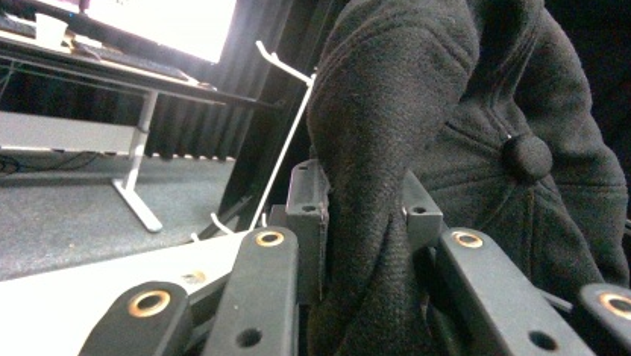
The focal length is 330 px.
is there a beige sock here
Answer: No.
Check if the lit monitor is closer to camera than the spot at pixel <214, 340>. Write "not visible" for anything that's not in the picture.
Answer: No.
